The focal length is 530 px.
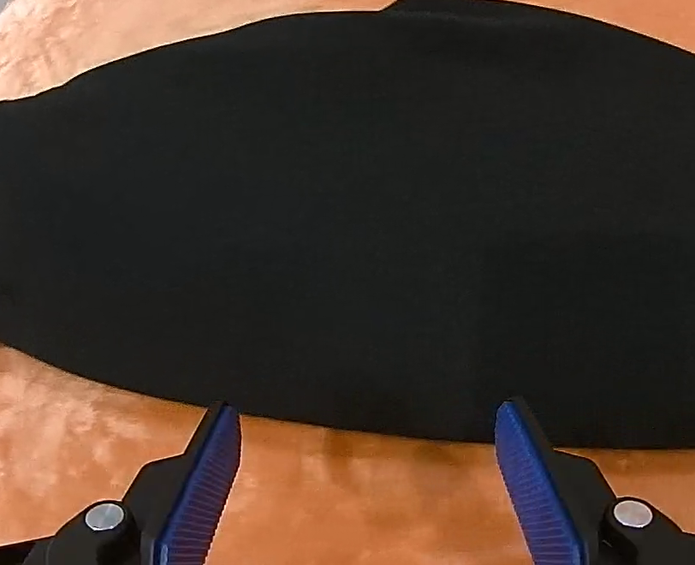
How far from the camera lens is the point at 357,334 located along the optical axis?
0.673ft

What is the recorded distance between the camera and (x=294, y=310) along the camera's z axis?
21.5 centimetres

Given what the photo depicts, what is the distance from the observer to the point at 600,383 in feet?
0.58

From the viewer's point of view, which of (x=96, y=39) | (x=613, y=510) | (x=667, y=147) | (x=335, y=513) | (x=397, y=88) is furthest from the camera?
(x=96, y=39)

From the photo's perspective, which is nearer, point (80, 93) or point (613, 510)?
point (613, 510)

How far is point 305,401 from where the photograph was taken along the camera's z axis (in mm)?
201

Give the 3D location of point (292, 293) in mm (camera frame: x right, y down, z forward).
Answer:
(-23, 4, 217)

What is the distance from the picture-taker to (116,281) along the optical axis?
0.786 feet

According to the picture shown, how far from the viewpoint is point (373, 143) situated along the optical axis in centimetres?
23.7

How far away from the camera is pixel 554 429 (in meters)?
0.18

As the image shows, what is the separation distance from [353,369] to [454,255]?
0.06 metres

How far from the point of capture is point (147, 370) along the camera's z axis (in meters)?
0.22

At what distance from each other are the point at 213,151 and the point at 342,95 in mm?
70

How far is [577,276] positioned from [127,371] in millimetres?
196

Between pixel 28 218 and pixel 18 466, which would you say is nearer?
pixel 18 466

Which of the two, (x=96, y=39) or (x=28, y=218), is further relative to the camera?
(x=96, y=39)

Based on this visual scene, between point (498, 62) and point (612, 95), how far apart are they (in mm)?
59

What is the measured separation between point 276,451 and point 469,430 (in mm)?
75

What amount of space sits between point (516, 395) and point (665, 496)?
0.07 m

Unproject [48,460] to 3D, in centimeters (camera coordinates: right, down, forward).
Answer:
(-14.5, 8.6, 21.7)

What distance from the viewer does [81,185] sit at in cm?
27.0

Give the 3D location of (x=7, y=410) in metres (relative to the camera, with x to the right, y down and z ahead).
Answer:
(-0.182, 0.068, 0.234)

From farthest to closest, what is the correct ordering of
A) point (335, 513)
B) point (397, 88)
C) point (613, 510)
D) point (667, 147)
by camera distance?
point (397, 88) > point (667, 147) > point (335, 513) > point (613, 510)
